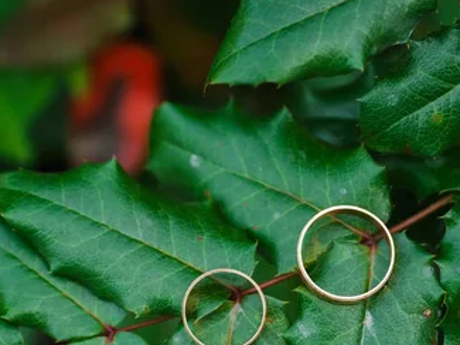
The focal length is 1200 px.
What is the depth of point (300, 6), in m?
0.25
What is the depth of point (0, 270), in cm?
26.3
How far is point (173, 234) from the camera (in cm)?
25.8
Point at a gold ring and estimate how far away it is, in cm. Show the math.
Position in the image: (324, 291)
Endpoints: (336, 300), (354, 205)
Span in the image = √((354 - 336)² + (300 - 205)²) = 97 px
True span ≈ 2.1 cm
Depth = focal length × true span / span in the image = 1200 × 2.1 / 97 = 26.0 cm
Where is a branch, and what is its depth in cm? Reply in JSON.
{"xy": [266, 283], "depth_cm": 25.7}
